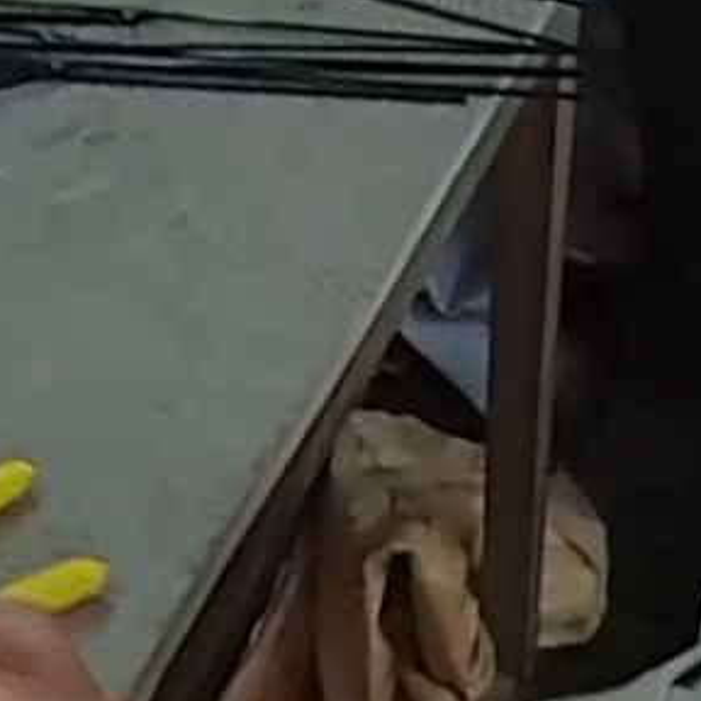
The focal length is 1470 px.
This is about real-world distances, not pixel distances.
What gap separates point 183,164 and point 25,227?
6.2cm

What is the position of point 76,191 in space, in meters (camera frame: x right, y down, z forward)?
(-0.099, -0.058, 0.535)

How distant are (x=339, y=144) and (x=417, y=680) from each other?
0.678m

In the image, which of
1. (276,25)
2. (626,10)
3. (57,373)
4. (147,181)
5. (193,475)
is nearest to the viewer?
(193,475)

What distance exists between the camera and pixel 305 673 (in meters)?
1.145

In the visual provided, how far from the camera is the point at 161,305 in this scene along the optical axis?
487 mm

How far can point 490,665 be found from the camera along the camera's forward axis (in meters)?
1.121

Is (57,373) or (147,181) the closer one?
(57,373)

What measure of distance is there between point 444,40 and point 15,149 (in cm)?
17.7

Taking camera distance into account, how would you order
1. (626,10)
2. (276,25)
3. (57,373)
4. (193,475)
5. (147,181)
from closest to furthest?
(193,475) → (57,373) → (147,181) → (276,25) → (626,10)

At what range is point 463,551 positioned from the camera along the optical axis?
1.096m

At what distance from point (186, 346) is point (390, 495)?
26.69 inches

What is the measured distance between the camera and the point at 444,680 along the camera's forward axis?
1124 mm

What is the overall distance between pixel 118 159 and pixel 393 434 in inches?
34.14

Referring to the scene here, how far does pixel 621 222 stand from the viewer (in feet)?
4.604

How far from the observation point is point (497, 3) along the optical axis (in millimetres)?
622

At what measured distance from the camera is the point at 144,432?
17.17 inches

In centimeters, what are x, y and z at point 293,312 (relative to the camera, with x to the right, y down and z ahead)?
(-1.9, -1.2, 47.8)

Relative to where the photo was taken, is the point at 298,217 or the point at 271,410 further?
the point at 298,217

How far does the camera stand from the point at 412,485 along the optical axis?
1.157 metres

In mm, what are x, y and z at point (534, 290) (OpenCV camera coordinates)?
(119, -39, 948)

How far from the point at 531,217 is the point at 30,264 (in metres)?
0.450

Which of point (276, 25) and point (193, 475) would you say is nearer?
point (193, 475)
